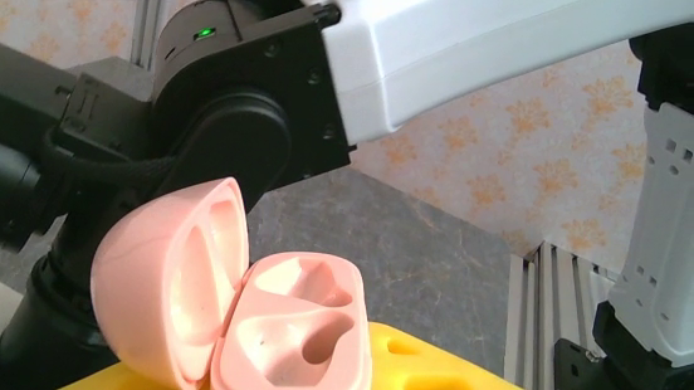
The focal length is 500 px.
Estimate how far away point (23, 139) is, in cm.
16.8
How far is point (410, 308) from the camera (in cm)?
51.6
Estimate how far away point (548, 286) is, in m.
0.625
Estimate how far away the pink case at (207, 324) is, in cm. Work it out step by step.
Real span ≈ 3.6 cm
Edge pixels: (99, 324), (366, 324)
Span in pixels = 366 − 99 = 267 px
Depth = focal length × real span ÷ span in pixels = 500 × 3.6 ÷ 267 = 6.7 cm
